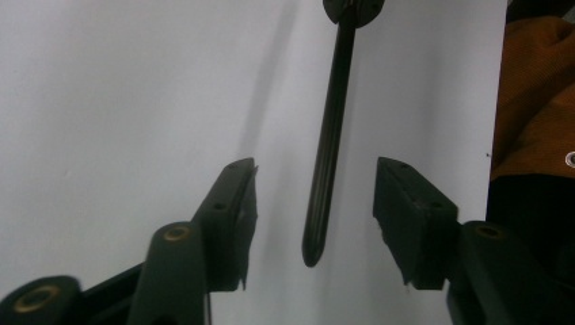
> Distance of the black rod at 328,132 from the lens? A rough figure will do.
~10 cm
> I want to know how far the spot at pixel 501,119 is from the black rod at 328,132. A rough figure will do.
~20 cm
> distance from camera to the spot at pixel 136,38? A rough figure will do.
~17 cm
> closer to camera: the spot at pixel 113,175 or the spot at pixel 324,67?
The spot at pixel 113,175
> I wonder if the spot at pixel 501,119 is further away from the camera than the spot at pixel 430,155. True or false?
True
